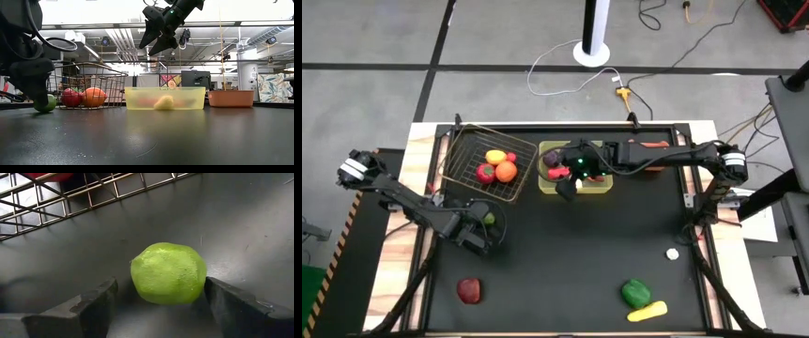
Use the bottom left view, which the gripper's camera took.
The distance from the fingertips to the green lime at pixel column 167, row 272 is 1.9 cm.
